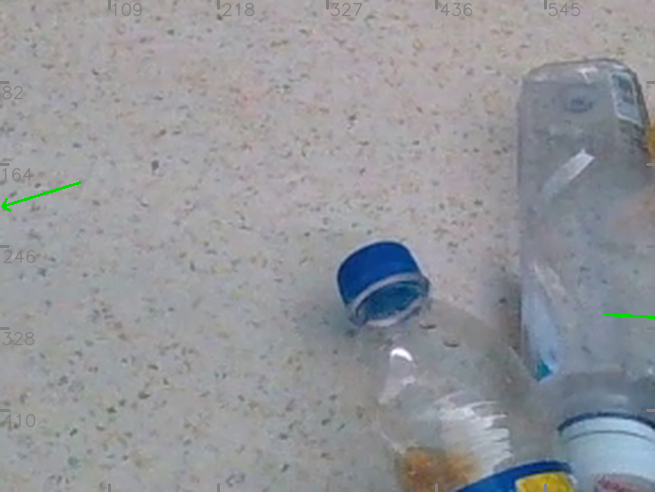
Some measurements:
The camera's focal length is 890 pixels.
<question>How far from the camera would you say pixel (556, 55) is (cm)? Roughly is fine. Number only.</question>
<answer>45</answer>
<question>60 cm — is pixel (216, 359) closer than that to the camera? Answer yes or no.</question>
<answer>yes</answer>
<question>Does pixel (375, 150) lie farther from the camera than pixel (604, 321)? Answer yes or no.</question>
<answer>yes</answer>
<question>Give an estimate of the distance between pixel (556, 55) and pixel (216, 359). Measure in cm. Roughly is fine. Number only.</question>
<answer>24</answer>
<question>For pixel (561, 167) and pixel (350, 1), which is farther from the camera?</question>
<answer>pixel (350, 1)</answer>
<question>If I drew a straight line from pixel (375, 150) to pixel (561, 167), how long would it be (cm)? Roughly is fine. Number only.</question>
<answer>9</answer>
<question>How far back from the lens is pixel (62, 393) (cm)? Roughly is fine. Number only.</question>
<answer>33</answer>
